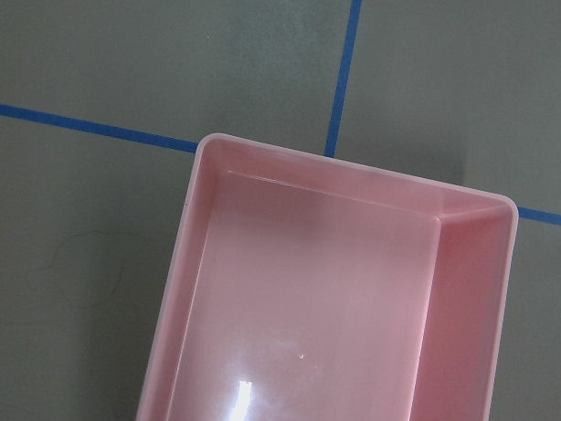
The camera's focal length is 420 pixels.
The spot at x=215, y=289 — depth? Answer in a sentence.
It's roughly 39.4 cm from the lens.
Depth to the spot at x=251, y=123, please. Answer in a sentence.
It's about 40.8 cm away.
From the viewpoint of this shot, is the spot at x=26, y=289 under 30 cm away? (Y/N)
N
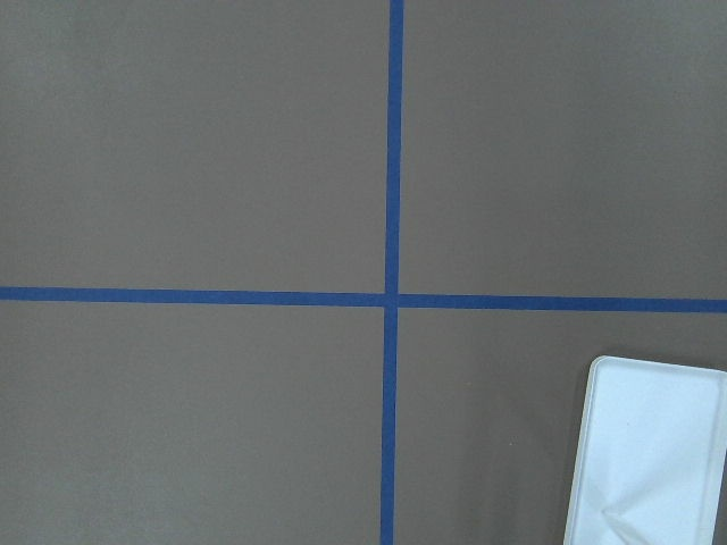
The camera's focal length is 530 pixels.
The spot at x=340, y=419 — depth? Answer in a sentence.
It's roughly 39.5 cm from the lens.
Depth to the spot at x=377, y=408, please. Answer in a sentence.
It's about 39.4 cm away.
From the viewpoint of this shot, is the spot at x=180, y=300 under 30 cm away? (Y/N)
N
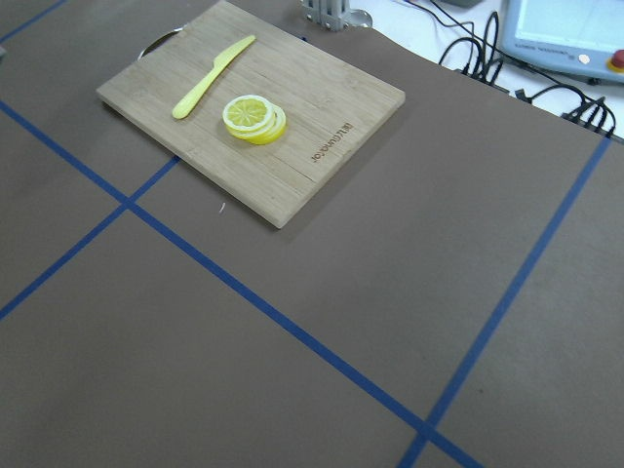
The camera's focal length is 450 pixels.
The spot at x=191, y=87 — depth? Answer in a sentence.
It's roughly 58.4 cm from the lens.
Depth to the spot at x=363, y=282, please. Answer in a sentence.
It's about 45.3 cm away.
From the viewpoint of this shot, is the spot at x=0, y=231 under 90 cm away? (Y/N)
Y
